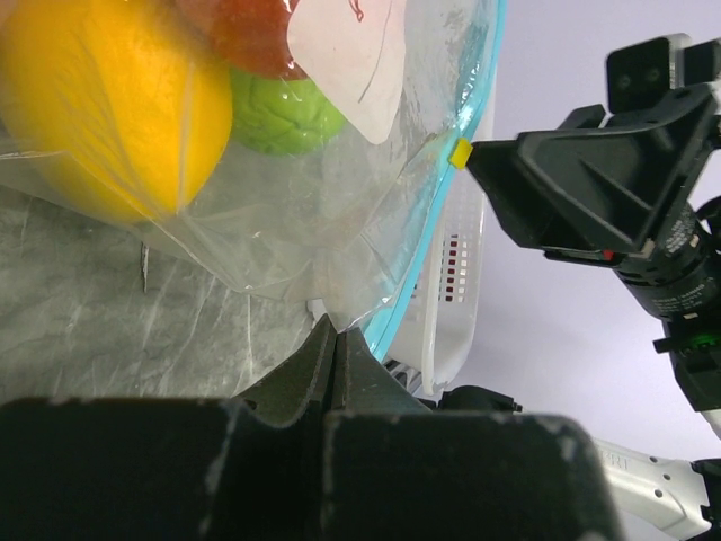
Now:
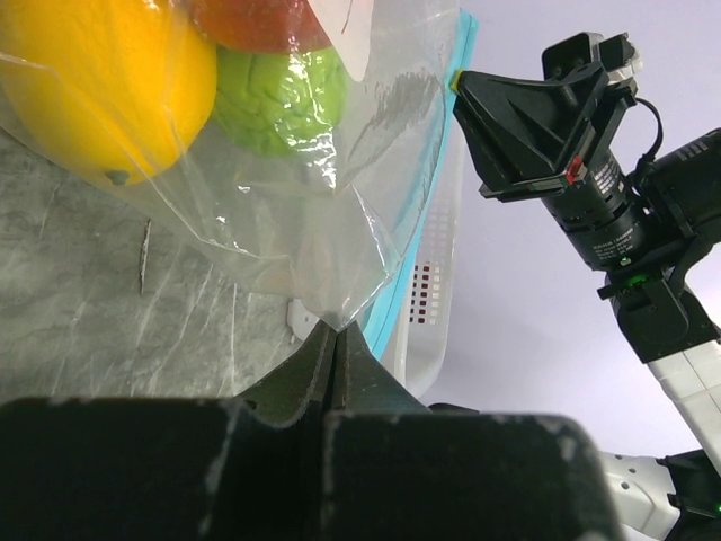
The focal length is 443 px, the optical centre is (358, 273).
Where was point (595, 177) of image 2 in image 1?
moved
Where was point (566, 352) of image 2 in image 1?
[601, 326]
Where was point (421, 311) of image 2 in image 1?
[449, 289]
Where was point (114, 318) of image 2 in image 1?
[115, 320]
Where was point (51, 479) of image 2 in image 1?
on the gripper
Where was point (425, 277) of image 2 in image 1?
[452, 253]
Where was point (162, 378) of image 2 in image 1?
[174, 378]
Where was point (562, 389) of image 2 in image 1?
[597, 364]
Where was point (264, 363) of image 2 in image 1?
[284, 352]
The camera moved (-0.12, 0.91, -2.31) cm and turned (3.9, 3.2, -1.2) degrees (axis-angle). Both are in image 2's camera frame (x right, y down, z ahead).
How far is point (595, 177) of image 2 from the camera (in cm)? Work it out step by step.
In image 1: it moved, so can't triangulate
Depth by eye ≈ 29.4 cm
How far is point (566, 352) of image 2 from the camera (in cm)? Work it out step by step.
In image 1: (601, 326)
Lens distortion: small
Without the rotation = (601, 326) rotated by (-3.9, -3.2, 1.2) degrees = (571, 360)
Disparity in y = 360 - 352 = 8 px, too small to triangulate
Depth by eye ≈ 75.0 cm
